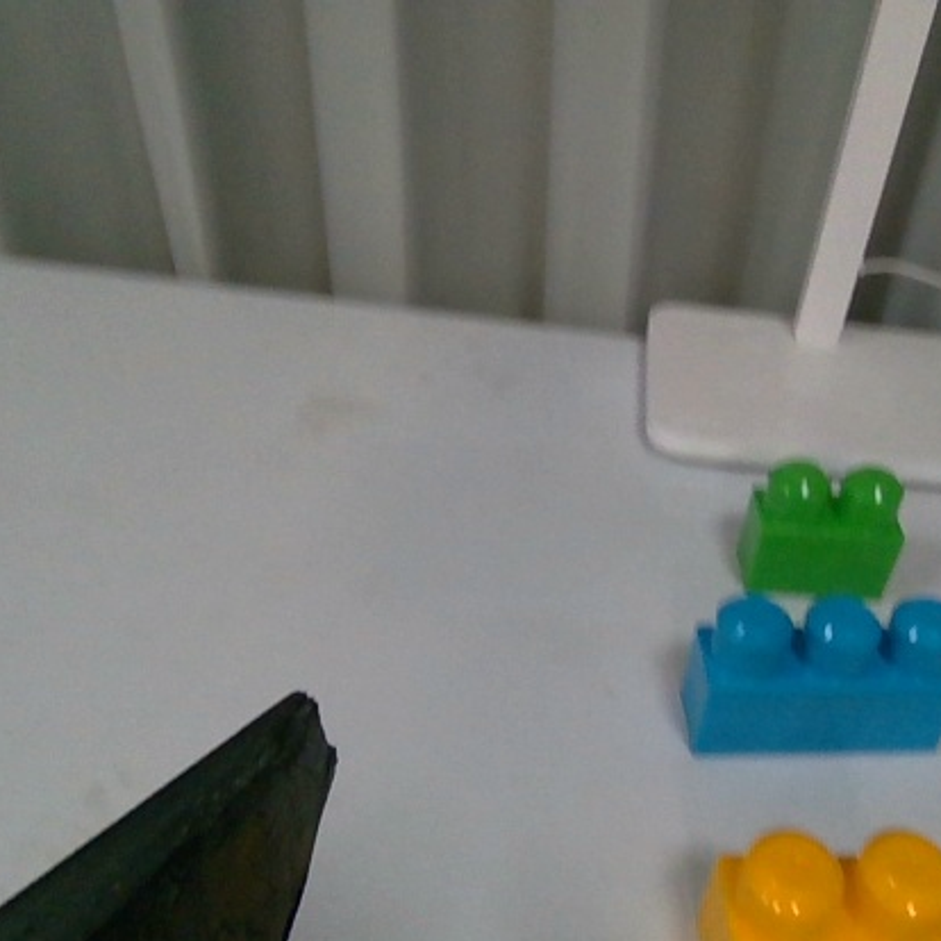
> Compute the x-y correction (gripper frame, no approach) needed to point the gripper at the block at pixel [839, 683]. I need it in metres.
right by 0.070m; down by 0.128m
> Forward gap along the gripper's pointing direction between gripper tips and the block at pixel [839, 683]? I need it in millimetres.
172mm
